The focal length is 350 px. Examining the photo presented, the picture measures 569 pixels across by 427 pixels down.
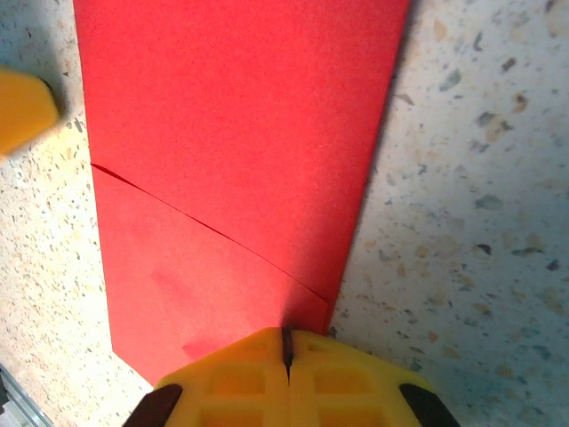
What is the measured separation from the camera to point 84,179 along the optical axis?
0.125 m

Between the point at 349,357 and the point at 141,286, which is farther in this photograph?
the point at 141,286

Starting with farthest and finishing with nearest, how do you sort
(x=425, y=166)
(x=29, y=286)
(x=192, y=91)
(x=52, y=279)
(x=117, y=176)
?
(x=29, y=286)
(x=52, y=279)
(x=117, y=176)
(x=192, y=91)
(x=425, y=166)

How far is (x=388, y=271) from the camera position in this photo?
2.79 inches

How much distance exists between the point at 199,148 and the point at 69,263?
0.109 metres

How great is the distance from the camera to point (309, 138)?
0.069 meters

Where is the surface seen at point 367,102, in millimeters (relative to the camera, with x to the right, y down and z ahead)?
(14, -20, 61)

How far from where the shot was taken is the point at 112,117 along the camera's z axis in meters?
0.103

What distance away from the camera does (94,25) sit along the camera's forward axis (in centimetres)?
9.5

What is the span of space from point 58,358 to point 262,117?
220 mm

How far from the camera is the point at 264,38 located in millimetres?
68

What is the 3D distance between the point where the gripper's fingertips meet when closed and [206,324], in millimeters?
32

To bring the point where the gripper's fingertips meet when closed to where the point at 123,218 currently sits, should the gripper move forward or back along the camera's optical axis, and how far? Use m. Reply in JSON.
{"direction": "forward", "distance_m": 0.025}

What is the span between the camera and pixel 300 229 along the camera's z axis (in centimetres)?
7.8

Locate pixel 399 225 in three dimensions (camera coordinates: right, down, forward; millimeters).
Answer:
(22, 2, 67)

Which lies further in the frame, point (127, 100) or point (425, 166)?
point (127, 100)

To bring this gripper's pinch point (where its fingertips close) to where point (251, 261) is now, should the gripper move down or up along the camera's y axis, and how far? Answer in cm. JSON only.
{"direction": "up", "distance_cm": 2.3}

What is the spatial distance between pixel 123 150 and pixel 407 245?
87mm

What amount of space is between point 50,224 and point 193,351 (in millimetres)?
91

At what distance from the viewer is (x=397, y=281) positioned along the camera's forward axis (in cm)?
7.0

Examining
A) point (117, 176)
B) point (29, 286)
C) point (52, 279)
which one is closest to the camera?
point (117, 176)

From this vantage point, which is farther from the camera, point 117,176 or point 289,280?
point 117,176

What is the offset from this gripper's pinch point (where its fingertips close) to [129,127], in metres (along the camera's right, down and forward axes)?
(-0.047, -0.061, 0.007)

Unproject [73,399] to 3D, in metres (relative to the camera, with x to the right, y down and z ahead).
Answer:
(-0.136, 0.117, 0.220)

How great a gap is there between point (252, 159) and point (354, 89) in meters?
0.028

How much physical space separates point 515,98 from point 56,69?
12.9 cm

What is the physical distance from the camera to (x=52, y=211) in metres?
0.149
